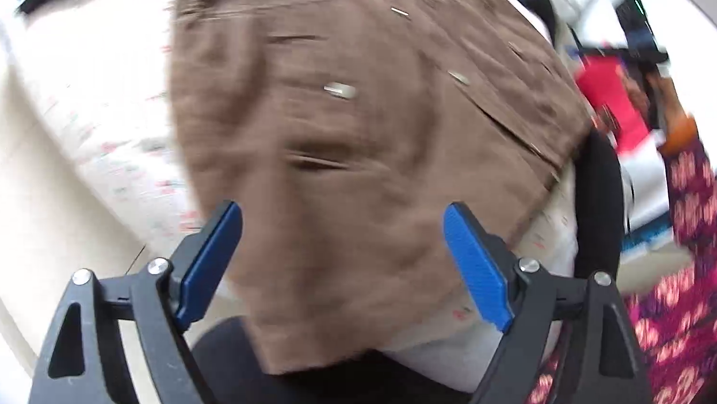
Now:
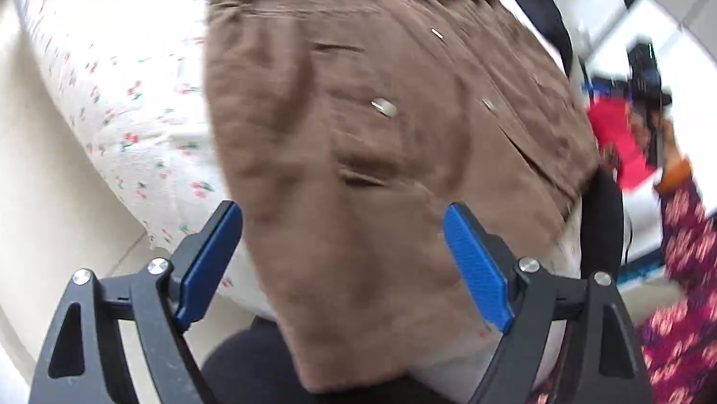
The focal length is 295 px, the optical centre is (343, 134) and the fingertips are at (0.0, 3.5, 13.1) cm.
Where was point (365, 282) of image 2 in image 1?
[315, 265]
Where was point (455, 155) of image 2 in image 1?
[419, 131]
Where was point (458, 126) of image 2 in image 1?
[422, 101]
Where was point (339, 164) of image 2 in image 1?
[289, 150]
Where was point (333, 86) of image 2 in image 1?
[287, 76]
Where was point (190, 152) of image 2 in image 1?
[157, 154]
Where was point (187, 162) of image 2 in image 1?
[154, 163]
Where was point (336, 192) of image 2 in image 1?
[284, 177]
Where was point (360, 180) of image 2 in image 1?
[312, 164]
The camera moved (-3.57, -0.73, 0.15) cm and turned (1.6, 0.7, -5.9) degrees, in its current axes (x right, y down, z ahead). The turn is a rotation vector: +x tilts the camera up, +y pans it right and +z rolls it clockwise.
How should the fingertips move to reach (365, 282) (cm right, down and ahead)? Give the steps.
In image 1: (315, 265)
Lens distortion: small
Corrected for the turn = (315, 265) rotated by (-1.6, -0.7, 5.9) degrees = (297, 271)
Shift in x = 297 − 365 = -68 px
Pixels from centre = 297 − 343 = -46 px
Depth = (focal length × move right − pixels from centre × move ahead) / shift = (295 × (-3.57) − (-46) × 0.15) / (-68) = (-1053.15 − (-6.9)) / (-68) = -1046.25 / (-68) = 15.4 cm
Right of the camera ≈ 1.3 cm
Down from the camera ≈ 8.6 cm
Offset = (right, down, depth) − fingertips = (1.3, 8.6, 15.4) − (0.0, 3.5, 13.1) = (1.3, 5.1, 2.3) cm
Would closing now pinch that exact spot? no
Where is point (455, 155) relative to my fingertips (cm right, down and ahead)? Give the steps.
In image 1: (419, 131)
Lens distortion: too large to triangulate
Depth by eye ≈ 23.9 cm
Right of the camera ≈ 9.5 cm
Down from the camera ≈ 1.8 cm
Offset = (right, down, depth) − fingertips = (9.5, 1.8, 23.9) − (0.0, 3.5, 13.1) = (9.5, -1.7, 10.8) cm
Would closing now pinch that exact spot? no
